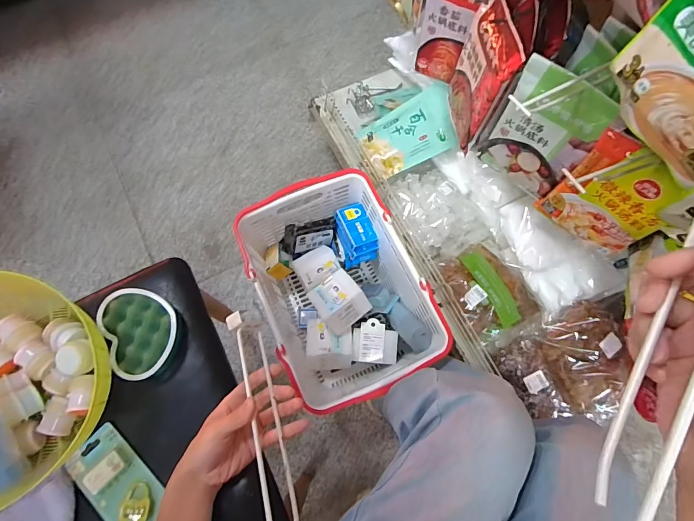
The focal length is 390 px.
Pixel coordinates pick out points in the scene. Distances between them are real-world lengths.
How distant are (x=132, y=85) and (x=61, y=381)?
1028 mm

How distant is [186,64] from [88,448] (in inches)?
45.16

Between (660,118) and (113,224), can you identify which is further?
(113,224)

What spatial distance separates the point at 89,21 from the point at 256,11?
53.4 centimetres

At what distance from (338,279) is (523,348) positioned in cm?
38.6

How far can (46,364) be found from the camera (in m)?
0.474

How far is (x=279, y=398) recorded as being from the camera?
49.1 centimetres

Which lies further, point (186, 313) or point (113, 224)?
point (113, 224)

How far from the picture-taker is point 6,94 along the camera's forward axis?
1.137 m

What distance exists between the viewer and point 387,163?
0.874 metres

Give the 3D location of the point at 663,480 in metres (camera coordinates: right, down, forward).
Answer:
(0.149, 0.103, 0.184)

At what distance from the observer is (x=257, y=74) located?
1222mm

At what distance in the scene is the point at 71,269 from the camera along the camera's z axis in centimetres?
97.7

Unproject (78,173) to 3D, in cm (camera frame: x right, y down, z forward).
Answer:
(-73.8, -24.0, 107.2)

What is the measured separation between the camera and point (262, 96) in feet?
3.919

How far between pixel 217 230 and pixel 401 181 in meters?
0.508

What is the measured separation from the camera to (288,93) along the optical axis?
47.02 inches

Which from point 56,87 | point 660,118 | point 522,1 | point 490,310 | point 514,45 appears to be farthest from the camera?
point 56,87

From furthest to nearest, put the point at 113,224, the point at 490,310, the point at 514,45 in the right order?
the point at 113,224 > the point at 490,310 > the point at 514,45

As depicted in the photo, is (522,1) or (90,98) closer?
(522,1)

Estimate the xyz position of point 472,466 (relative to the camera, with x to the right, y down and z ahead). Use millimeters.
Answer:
(140, 230, 436)

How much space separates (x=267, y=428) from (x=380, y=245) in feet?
1.666

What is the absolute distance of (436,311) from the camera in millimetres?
751
